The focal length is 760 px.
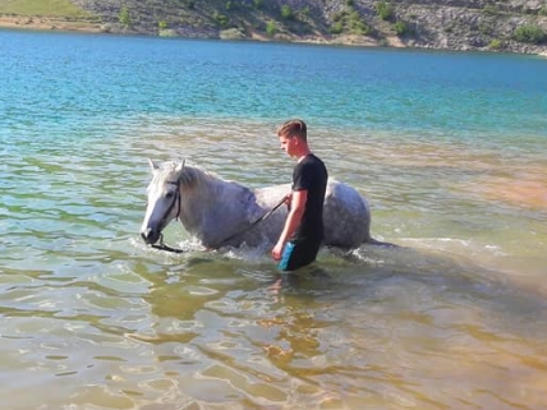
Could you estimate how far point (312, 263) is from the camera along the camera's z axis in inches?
479

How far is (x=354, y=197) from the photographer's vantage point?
1278cm

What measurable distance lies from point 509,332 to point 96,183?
1120 cm

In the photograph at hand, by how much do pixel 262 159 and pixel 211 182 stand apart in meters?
11.8

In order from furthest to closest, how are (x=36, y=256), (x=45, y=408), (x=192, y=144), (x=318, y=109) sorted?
(x=318, y=109) → (x=192, y=144) → (x=36, y=256) → (x=45, y=408)

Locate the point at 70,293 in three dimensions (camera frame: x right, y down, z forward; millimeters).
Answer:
(-2804, 1220, 10405)

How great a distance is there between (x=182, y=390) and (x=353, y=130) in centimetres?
2659

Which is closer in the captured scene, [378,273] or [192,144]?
[378,273]

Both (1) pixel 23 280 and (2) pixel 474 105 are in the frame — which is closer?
(1) pixel 23 280

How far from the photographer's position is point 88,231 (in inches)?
541

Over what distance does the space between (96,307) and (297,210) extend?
297 centimetres

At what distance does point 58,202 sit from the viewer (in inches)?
627

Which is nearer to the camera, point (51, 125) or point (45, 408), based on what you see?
point (45, 408)

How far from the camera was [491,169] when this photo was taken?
82.2 feet

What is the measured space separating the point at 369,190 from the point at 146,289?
10019 millimetres

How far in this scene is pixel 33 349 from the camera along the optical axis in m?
8.42

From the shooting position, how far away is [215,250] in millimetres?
12198

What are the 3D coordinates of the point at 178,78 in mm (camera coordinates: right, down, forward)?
(-7279, -9632, 58315)

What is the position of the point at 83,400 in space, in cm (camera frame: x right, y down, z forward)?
(-184, 190, 727)

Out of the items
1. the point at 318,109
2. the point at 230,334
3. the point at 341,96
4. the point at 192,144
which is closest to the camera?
the point at 230,334

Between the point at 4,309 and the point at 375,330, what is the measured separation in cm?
474

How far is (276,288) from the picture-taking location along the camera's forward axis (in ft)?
35.9

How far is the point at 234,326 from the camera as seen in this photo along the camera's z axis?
9463mm
